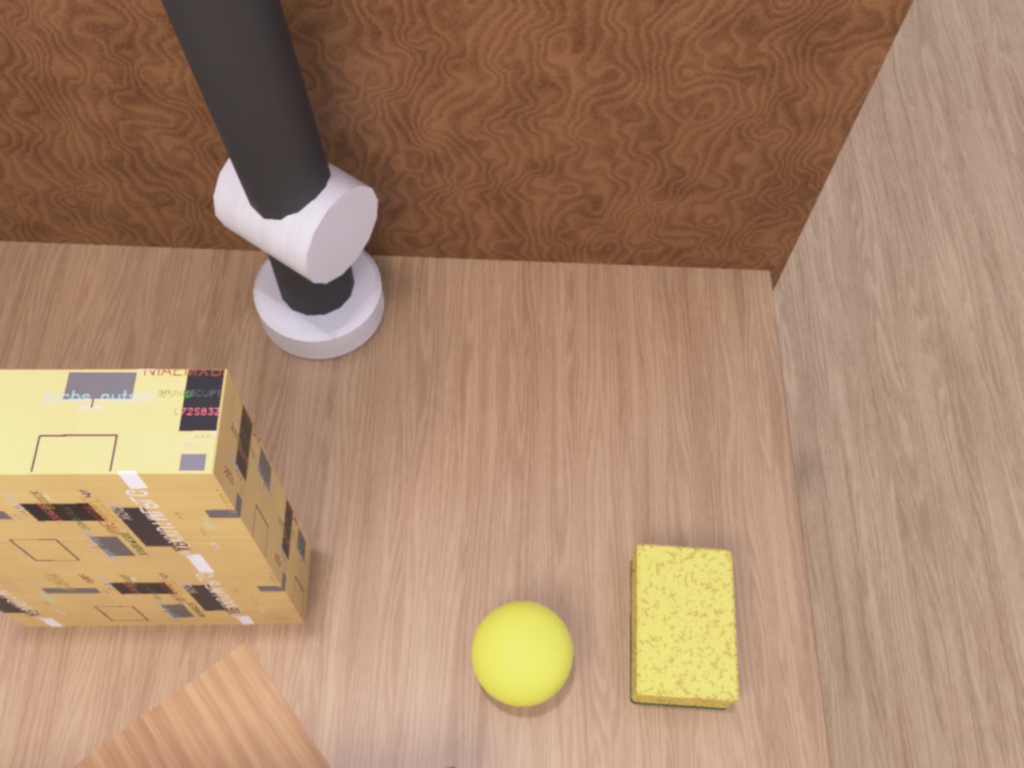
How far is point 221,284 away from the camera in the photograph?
2.638 ft

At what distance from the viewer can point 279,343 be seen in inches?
30.14

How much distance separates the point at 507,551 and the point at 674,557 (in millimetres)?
120

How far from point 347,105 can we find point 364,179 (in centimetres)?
7.7

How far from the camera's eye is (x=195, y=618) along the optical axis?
656 mm

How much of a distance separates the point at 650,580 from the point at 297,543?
239 millimetres

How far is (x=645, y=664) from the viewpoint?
2.079ft

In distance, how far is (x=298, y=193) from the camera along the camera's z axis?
0.624 meters

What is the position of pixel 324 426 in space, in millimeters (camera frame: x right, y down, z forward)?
(-144, 33, 746)

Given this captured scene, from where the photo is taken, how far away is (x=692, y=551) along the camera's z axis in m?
0.671

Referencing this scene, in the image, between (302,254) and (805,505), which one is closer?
(302,254)

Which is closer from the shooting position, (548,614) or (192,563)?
(192,563)

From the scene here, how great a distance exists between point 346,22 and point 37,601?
41.2cm

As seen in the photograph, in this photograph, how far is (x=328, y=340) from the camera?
747mm

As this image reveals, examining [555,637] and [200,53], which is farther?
[555,637]

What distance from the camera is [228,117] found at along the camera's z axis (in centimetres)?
55.5

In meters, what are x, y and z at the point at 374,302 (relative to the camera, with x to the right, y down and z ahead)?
(-0.108, -0.064, 0.762)
